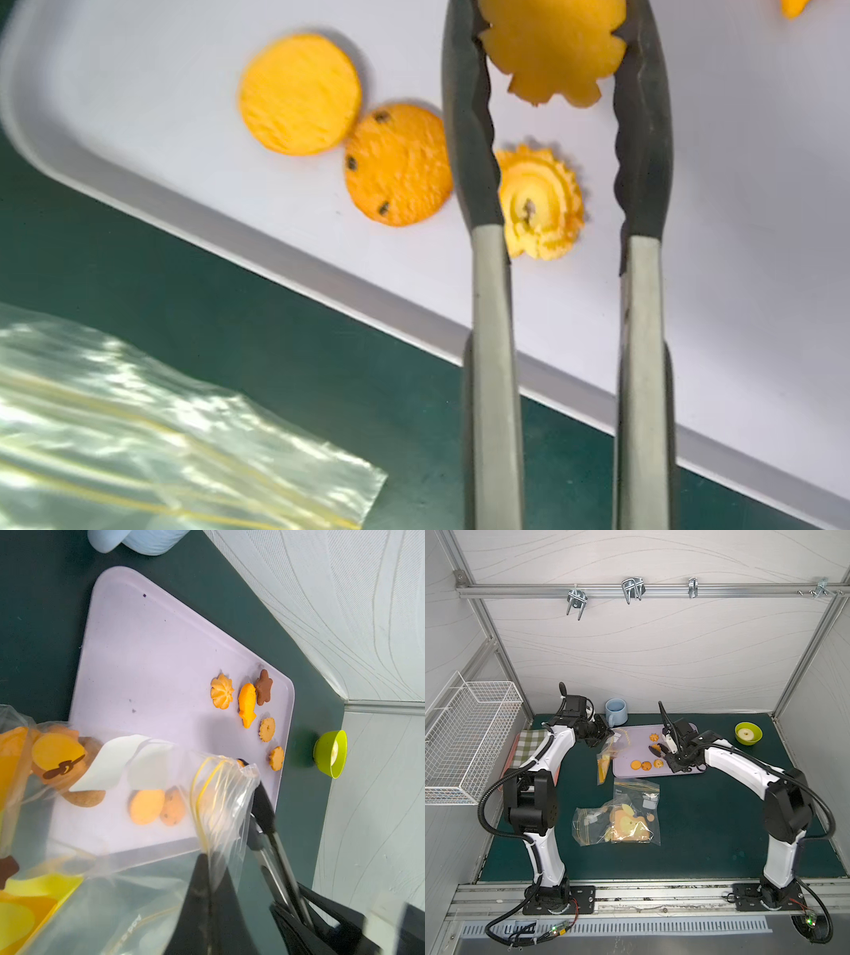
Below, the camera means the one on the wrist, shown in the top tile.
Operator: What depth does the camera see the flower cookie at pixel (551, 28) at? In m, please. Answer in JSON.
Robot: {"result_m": 0.122}
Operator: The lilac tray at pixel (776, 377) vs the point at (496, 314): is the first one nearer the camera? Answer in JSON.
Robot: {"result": false}
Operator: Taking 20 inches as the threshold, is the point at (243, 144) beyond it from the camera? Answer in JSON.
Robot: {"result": false}
